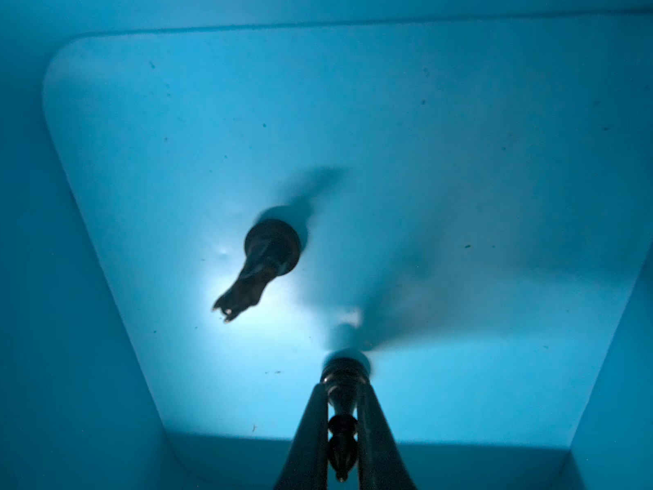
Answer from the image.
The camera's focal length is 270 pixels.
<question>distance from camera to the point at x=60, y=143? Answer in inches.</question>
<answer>around 3.4 inches</answer>
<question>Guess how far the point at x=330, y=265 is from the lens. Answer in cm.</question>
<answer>around 9.4 centimetres</answer>
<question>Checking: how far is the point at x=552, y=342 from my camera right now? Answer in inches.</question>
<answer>around 3.9 inches</answer>
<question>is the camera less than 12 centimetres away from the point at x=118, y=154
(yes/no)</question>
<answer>yes</answer>
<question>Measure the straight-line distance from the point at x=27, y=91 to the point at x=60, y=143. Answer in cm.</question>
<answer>around 1.3 centimetres</answer>
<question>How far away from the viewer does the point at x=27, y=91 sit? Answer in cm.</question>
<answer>around 7.8 centimetres</answer>
